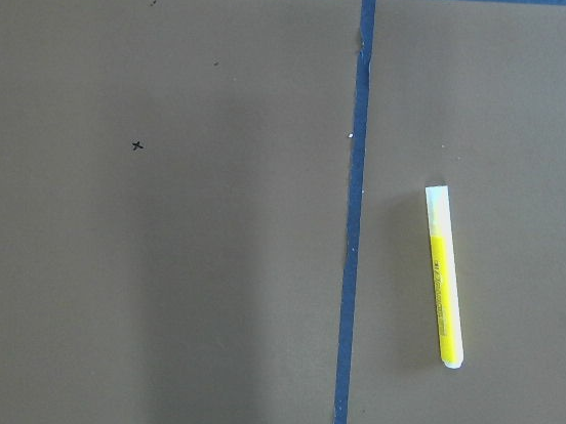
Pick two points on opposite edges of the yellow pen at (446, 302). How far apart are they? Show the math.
Physical size ≈ 13.2 cm
Edges: (436, 187), (453, 367)
Size in the image = √((453 - 436)² + (367 - 187)²) = 181 px
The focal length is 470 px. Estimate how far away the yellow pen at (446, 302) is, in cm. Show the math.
Depth = focal length × physical size / size in the image = 470 × 13.2 / 181 = 34.3 cm
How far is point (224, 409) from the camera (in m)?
0.360
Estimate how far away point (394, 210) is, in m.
0.352
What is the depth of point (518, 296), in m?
0.351
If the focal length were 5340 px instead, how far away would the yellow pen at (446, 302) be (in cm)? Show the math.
Depth = focal length × physical size / size in the image = 5340 × 13.2 / 181 = 389.4 cm
